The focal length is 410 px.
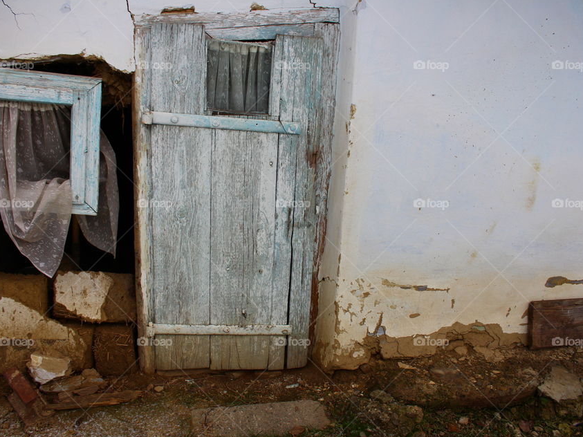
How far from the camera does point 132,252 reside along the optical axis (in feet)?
14.0

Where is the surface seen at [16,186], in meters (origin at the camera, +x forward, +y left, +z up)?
(2.62, 1.78, 0.21)

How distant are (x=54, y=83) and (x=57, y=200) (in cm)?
74

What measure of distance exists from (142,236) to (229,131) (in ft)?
3.14

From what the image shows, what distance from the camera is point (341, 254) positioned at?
9.66ft

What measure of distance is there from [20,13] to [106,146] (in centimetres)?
93

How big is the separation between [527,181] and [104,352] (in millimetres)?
3394

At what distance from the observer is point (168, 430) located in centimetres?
265

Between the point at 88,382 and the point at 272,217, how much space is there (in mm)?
1753

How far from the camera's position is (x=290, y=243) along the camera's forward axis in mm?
3046

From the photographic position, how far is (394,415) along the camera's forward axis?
2.76 meters

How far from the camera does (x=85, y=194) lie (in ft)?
8.83

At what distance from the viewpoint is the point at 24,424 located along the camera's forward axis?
263 cm

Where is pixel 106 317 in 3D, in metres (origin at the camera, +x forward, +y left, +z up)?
(3.07, 1.39, -0.75)

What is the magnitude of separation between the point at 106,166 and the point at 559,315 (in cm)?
361

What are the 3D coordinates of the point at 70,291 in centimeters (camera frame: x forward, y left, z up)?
(299, 162, -54)

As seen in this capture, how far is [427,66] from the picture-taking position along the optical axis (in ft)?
9.18

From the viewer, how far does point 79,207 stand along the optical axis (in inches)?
107

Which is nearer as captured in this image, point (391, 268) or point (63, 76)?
point (63, 76)
